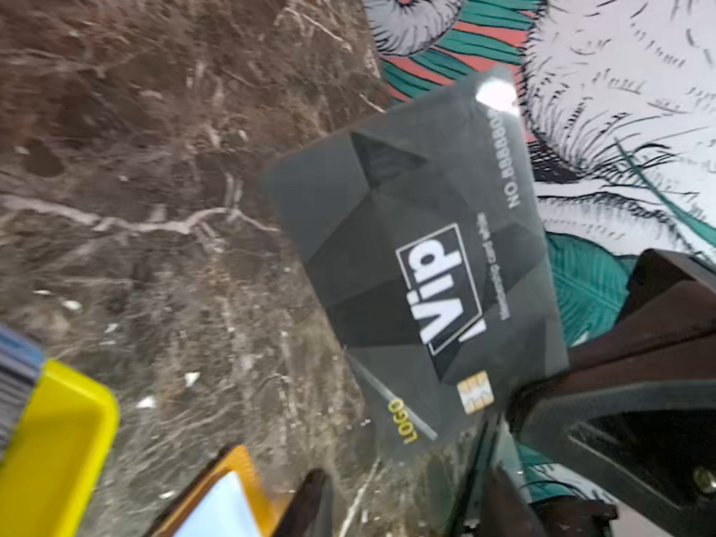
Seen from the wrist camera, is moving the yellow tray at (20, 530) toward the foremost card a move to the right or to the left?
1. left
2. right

2.

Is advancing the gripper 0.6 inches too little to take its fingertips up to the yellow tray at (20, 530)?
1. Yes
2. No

1.

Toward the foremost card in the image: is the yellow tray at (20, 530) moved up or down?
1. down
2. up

2.

